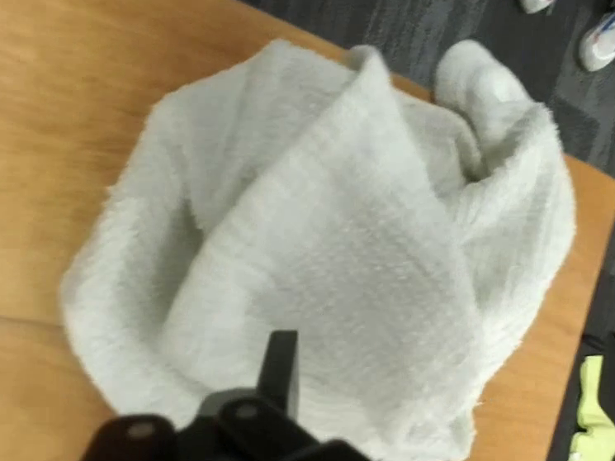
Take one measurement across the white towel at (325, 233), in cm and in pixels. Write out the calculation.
True size ≈ 17.7 cm
Opposite edges: (114, 185), (548, 285)
Size in pixels = √((548 - 114)² + (285 - 185)²) = 445 px
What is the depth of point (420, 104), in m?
0.26
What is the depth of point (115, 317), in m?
0.21
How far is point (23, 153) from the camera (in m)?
0.21
